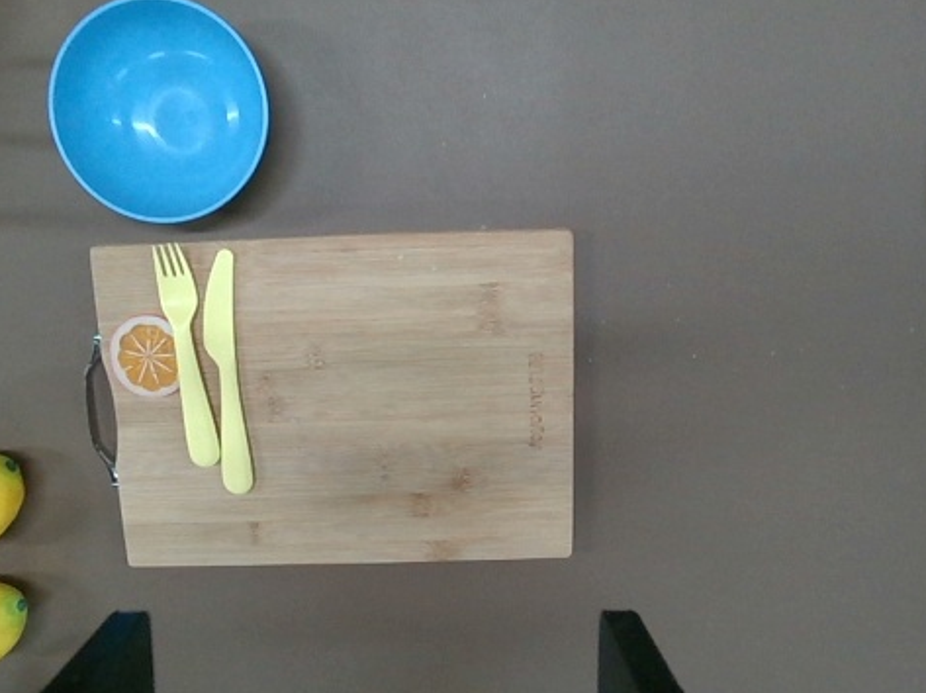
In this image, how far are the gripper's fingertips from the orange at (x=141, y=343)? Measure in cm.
41.0 centimeters
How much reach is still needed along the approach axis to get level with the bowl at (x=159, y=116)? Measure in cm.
34.7 centimeters
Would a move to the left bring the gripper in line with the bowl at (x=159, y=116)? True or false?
true
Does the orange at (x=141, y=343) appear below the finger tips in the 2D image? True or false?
false
